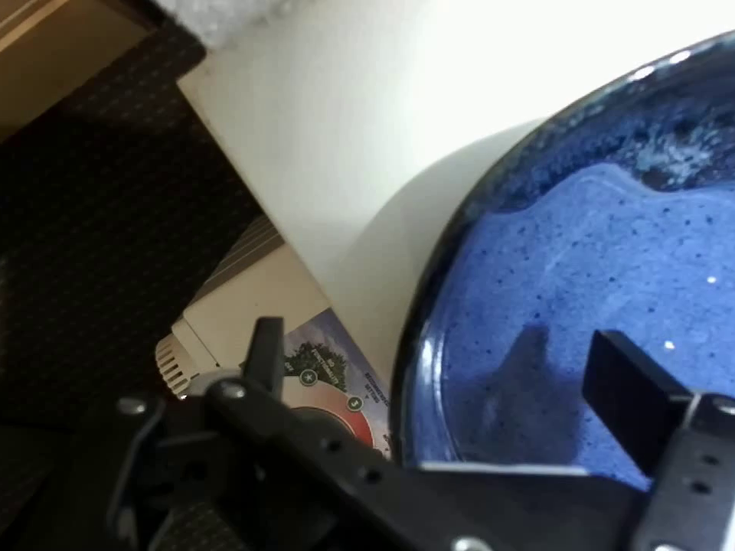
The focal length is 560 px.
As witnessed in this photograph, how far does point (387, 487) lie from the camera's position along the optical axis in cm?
8.2

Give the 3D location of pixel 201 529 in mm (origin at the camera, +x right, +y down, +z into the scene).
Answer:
(-337, 515, 1122)

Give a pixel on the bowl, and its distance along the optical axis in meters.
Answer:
(677,259), 0.179 meters

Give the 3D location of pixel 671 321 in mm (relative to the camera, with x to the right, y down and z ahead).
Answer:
(97, 15, 185)

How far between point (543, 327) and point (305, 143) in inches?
3.81

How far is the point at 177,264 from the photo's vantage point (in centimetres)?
98.5

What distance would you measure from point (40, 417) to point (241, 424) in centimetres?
112.7

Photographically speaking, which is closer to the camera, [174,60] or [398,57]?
[398,57]

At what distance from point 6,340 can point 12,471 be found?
0.895ft

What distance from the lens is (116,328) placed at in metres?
1.004

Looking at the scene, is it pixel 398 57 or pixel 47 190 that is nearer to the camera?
pixel 398 57

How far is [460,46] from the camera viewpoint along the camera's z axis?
179 millimetres

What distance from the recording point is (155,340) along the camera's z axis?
101.8 cm

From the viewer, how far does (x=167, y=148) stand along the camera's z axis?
3.059 feet

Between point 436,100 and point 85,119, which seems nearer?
point 436,100

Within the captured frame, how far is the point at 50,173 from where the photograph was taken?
0.923 meters

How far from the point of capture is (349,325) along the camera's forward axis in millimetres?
195

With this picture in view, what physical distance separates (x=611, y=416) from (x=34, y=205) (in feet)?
3.343
